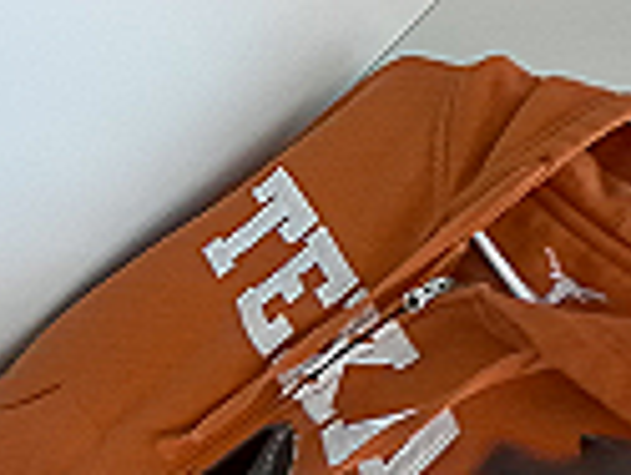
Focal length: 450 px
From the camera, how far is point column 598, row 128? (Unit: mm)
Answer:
It's about 228mm away.
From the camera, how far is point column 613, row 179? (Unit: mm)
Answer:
It's about 247mm away.
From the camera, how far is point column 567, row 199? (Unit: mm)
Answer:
It's about 246mm away.
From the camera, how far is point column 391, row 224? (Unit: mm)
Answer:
It's about 280mm away.
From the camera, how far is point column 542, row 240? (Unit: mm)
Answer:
It's about 248mm away.
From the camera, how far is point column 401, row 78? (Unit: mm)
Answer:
It's about 317mm away.
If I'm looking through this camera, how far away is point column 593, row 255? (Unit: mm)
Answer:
About 231mm from the camera.
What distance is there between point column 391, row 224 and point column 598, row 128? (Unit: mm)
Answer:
About 123mm.
